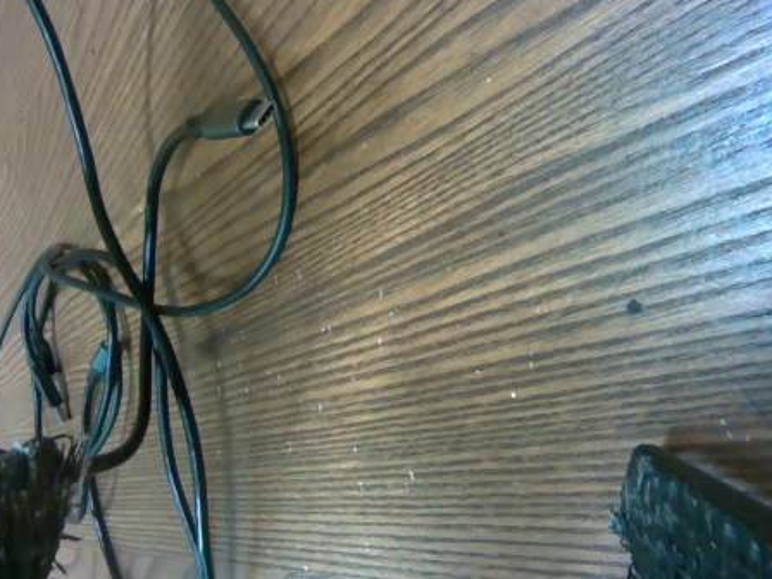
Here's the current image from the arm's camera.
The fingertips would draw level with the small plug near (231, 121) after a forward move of 133 millimeters.
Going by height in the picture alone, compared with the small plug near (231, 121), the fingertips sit lower.
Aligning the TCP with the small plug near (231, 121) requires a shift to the left.
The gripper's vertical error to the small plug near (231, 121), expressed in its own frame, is 35 millimeters up.
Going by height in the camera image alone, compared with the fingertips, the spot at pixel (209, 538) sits lower.
